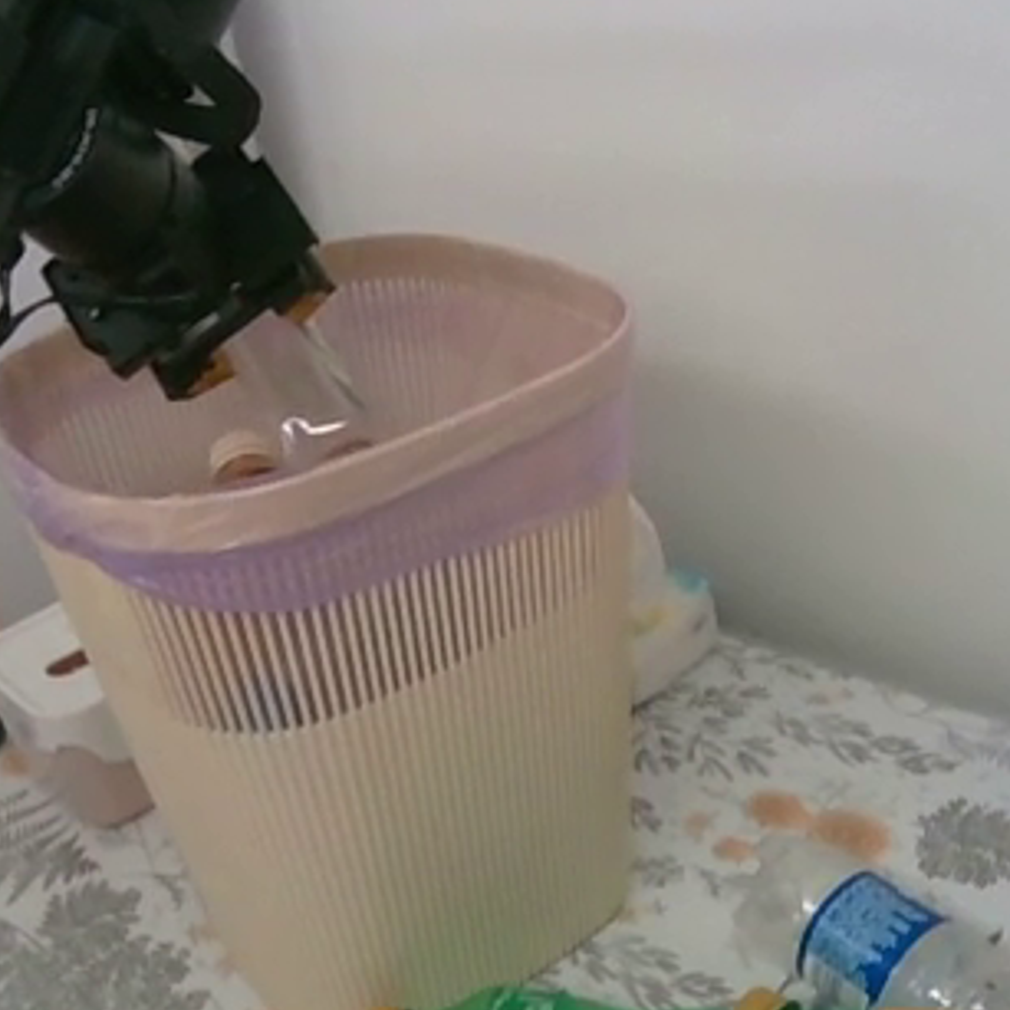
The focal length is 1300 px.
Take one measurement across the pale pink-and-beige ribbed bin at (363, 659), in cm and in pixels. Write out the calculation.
Physical size ≈ 22.0 cm
Edges: (122, 720), (626, 527)
Size in the image = √((626 - 122)² + (720 - 527)²) = 540 px
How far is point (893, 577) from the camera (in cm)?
78.5
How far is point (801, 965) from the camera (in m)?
0.56
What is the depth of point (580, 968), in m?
0.62
